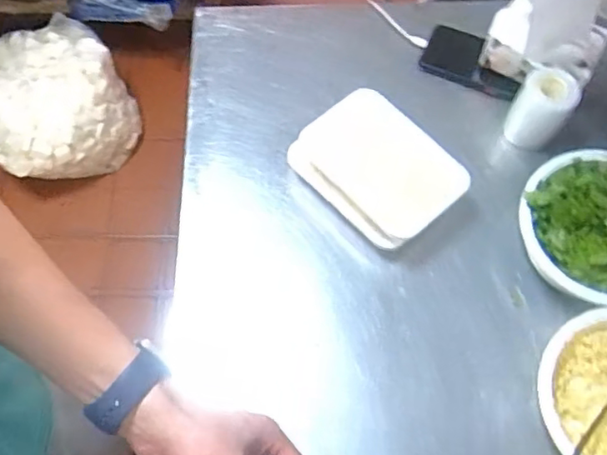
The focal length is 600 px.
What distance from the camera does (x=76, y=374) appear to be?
0.38 metres

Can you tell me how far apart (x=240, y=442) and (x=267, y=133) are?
41.8 cm

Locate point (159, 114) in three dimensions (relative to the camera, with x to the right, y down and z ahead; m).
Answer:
(-0.448, -0.352, 1.841)

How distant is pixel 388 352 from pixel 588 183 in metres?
0.27

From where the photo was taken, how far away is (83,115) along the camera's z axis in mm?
1438

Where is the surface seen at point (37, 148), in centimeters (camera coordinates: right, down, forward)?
(-64.4, -19.0, 141.5)

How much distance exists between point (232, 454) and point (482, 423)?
0.984 feet

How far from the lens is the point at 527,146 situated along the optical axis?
732 mm

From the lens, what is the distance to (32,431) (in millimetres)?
425

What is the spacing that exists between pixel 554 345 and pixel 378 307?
17.1cm

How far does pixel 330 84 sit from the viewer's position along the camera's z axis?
30.08 inches

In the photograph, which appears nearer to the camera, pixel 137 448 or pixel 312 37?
pixel 137 448

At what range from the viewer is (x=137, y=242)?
1.54 m

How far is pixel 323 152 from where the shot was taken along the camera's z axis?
657 mm

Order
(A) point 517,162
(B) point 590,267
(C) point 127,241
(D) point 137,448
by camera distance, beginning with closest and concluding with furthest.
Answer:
(D) point 137,448 < (B) point 590,267 < (A) point 517,162 < (C) point 127,241

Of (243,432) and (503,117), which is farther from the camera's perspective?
(503,117)

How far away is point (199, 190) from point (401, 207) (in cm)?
23.1

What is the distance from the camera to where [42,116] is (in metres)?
1.42

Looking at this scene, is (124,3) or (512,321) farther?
(124,3)

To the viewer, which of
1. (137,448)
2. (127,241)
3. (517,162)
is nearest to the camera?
(137,448)

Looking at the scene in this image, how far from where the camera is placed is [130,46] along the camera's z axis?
1.80 meters

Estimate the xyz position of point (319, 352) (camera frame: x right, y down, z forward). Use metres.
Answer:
(0.017, 0.130, 0.624)

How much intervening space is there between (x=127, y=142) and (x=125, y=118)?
0.213 feet
